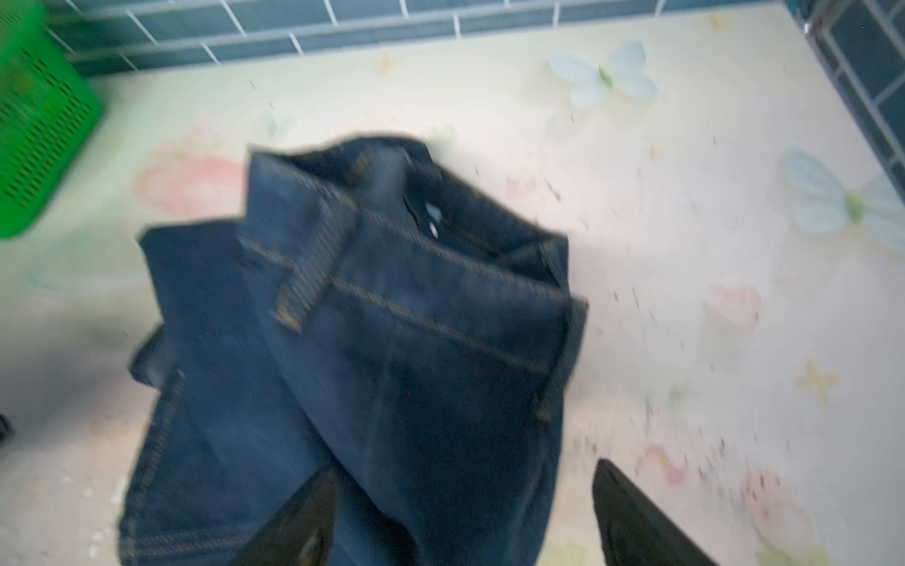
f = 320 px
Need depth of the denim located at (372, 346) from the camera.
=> 16.4 cm from the camera.
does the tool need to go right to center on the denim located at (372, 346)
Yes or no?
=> No.
